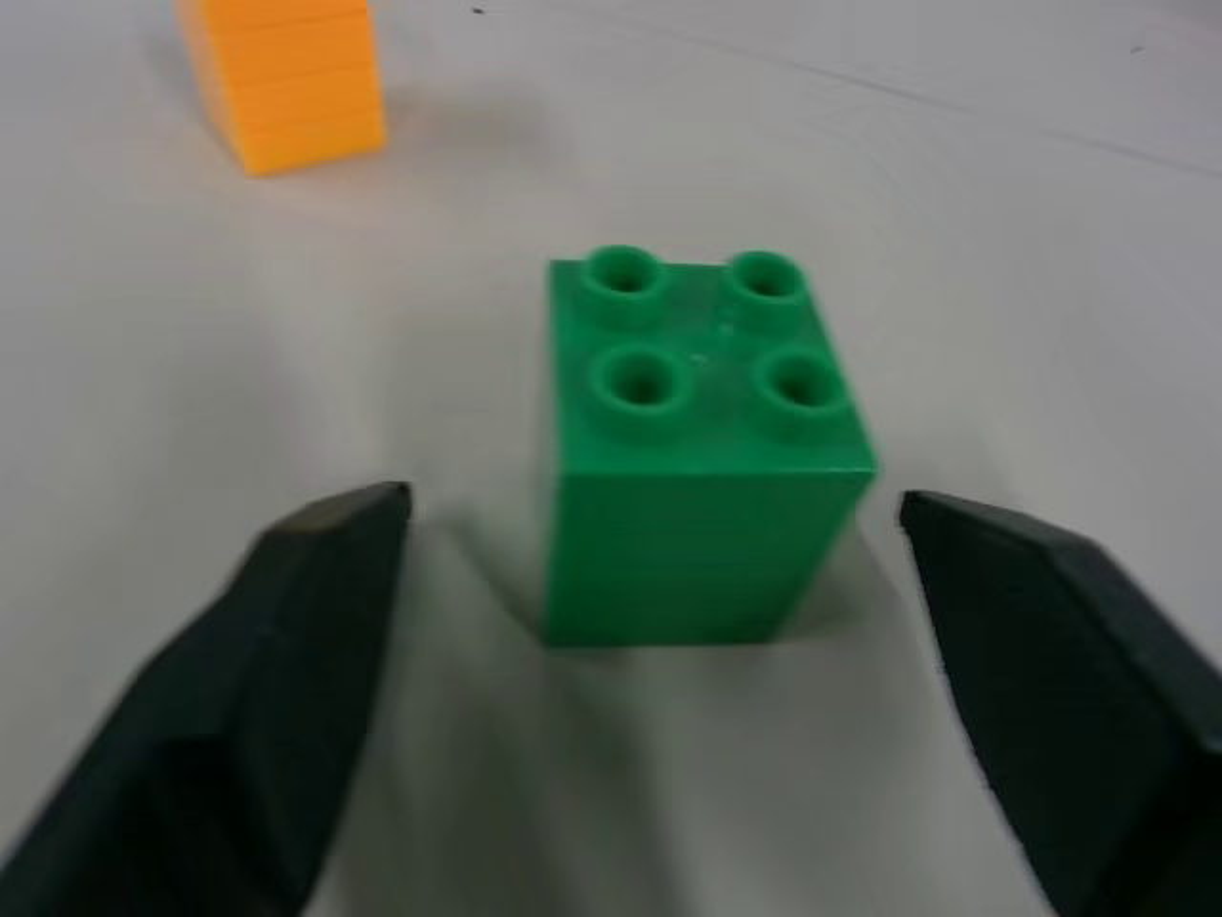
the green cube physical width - 1.3 in
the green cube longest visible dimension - 1.9 in
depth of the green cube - 3.1 in
